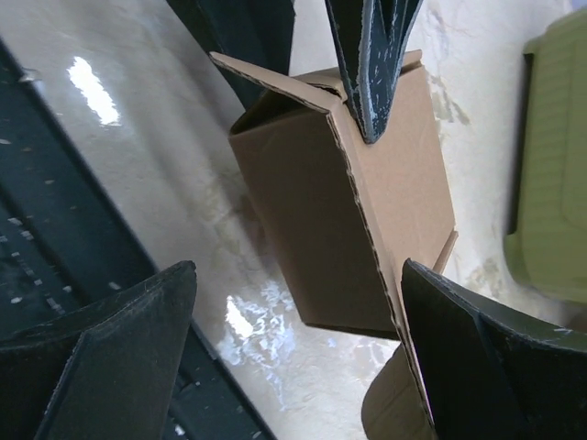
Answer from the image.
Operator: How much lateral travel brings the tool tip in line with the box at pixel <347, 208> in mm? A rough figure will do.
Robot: 18 millimetres right
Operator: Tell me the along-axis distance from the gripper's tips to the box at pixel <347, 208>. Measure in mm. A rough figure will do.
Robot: Around 6 millimetres
